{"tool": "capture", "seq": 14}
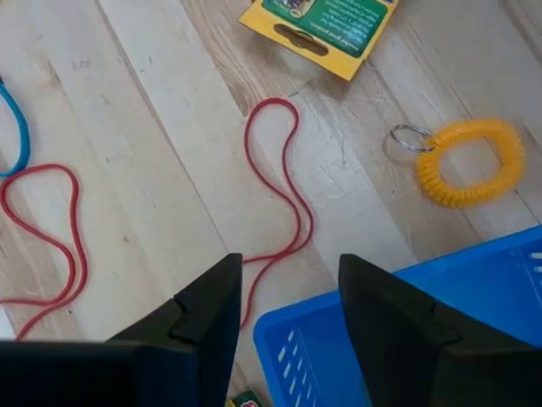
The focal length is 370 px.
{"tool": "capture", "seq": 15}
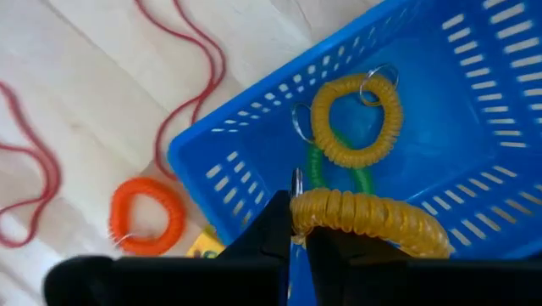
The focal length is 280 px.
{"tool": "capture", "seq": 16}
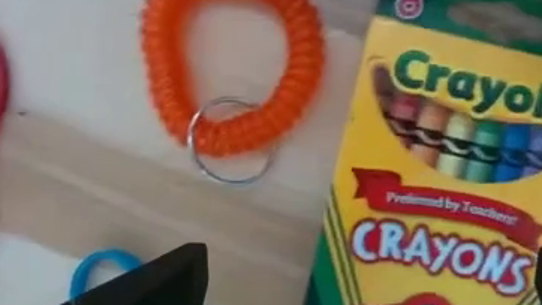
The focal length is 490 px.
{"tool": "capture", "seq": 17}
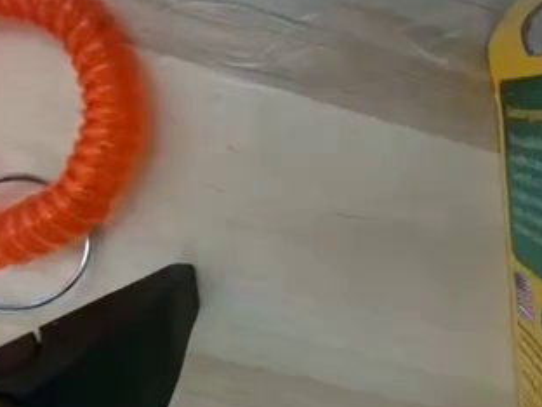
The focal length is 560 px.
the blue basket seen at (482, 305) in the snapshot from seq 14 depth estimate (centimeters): 19.5
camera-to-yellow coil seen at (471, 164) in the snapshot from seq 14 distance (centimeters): 20.4
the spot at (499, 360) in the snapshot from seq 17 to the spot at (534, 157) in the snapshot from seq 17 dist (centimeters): 4.7
